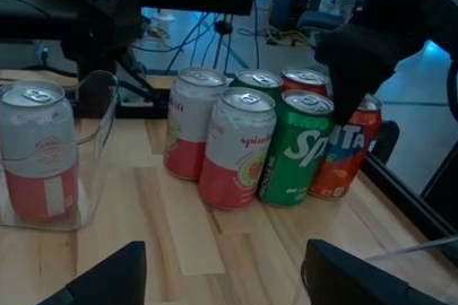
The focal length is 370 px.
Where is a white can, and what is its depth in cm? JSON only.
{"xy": [33, 107], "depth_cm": 29.3}
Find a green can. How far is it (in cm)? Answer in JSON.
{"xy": [304, 127], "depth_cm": 36.4}
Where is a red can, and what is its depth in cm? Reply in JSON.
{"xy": [354, 134], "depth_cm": 39.5}
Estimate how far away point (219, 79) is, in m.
0.395
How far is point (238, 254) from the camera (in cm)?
36.4
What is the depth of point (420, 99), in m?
3.352
